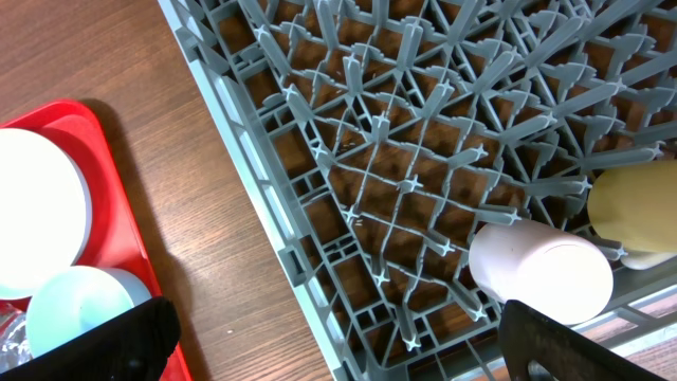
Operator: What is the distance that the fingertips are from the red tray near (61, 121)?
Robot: 438 mm
